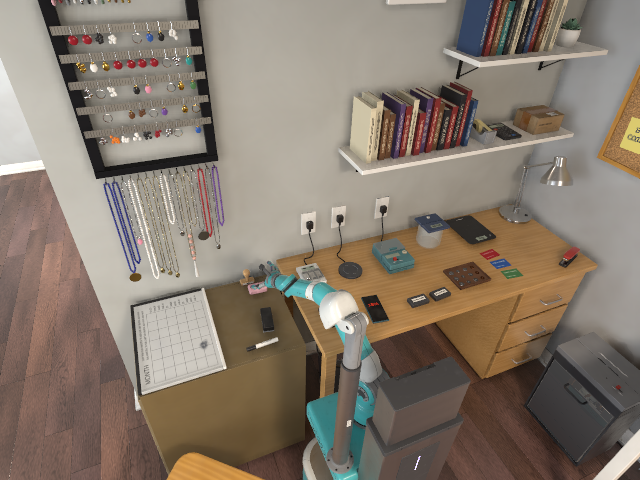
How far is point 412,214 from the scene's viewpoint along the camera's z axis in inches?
85.21

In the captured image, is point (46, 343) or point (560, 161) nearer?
point (560, 161)

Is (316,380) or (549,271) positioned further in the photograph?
(316,380)

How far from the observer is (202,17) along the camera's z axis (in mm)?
1296

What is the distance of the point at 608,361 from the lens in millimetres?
1883

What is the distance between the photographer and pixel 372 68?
161.3cm

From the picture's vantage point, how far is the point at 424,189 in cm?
209.5

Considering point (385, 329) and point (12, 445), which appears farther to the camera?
point (12, 445)

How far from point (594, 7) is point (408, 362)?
76.18 inches

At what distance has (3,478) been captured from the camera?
6.201 feet

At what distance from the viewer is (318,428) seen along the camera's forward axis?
4.793 feet

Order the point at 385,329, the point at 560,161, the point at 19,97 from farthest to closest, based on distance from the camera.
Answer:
the point at 560,161, the point at 385,329, the point at 19,97

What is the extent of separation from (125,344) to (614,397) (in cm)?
210.9

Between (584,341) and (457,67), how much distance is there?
137.8cm

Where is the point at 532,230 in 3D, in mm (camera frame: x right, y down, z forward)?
(1118, -50, 2225)

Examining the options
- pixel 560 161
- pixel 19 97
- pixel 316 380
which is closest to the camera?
pixel 19 97

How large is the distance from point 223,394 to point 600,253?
5.995 ft

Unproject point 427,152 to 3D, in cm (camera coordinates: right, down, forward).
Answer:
(44.2, -35.9, 173.6)

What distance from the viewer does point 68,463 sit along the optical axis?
1.949m

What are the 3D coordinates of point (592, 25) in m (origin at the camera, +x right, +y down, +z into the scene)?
(1.175, -0.925, 1.823)

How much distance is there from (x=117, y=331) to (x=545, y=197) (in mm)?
2207

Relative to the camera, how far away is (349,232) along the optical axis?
81.23 inches

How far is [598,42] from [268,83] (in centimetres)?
144.6
